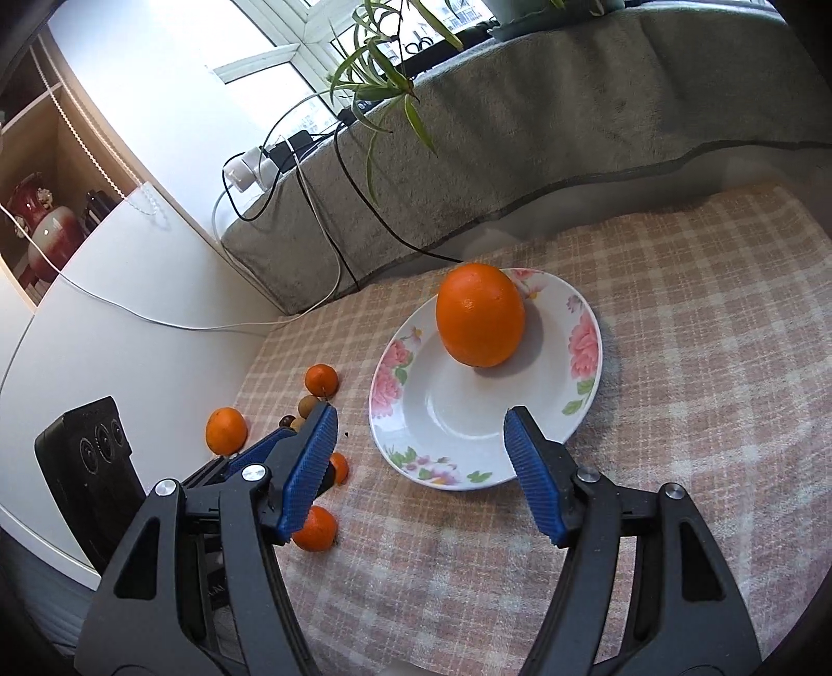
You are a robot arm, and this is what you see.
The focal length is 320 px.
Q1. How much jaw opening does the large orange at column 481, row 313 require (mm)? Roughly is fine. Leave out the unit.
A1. 63

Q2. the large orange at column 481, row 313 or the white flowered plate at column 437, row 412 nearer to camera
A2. large orange

